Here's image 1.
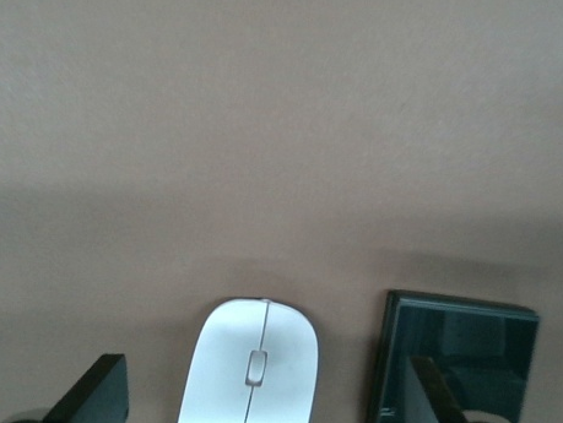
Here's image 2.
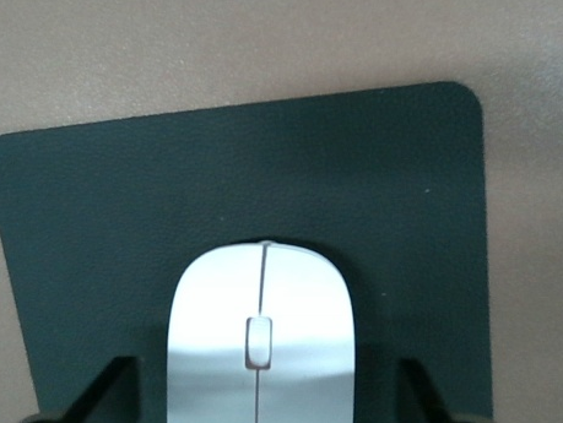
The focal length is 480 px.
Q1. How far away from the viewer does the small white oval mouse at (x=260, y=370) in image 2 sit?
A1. Approximately 136mm

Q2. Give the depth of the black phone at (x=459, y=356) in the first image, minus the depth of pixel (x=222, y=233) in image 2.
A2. 52mm

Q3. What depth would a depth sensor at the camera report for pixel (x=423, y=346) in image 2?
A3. Approximately 157mm

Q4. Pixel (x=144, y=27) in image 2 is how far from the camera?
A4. Approximately 148mm

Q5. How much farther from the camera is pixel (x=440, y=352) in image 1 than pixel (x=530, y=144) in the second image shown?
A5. 66mm

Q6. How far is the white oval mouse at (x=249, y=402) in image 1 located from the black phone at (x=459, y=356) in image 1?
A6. Approximately 94mm

